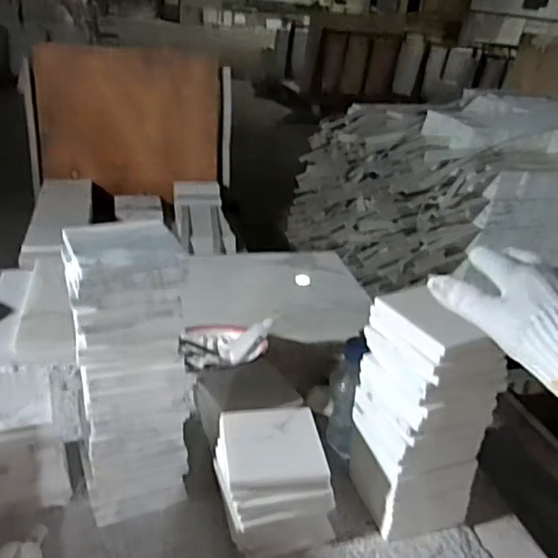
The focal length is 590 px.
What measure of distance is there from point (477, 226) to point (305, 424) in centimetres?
172.7

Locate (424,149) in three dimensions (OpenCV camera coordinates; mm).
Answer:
(596, -532, 2428)

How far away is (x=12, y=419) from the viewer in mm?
613

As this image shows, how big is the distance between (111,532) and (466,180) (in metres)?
1.863

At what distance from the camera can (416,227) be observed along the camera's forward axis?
2252mm

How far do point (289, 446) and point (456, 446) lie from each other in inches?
7.06

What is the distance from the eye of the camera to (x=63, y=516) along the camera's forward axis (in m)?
0.656

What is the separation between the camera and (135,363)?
618 millimetres

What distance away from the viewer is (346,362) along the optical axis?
28.96 inches

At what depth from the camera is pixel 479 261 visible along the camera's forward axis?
0.524m

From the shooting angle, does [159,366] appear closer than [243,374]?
Yes

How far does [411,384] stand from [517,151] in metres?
2.062

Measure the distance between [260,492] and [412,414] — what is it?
170 mm

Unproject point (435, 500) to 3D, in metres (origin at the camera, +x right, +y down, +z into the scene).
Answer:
(0.173, 0.244, 0.653)

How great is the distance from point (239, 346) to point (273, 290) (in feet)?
0.468

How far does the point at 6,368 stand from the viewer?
0.879m

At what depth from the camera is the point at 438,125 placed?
7.944 feet

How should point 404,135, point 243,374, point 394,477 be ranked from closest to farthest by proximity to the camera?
point 394,477, point 243,374, point 404,135

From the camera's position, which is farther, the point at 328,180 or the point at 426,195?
the point at 328,180

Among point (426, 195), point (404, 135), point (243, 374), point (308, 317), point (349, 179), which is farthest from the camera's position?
point (349, 179)

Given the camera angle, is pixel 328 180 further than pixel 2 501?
Yes

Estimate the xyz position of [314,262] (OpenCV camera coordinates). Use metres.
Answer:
(0.075, -0.035, 1.254)

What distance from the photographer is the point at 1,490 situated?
24.87 inches
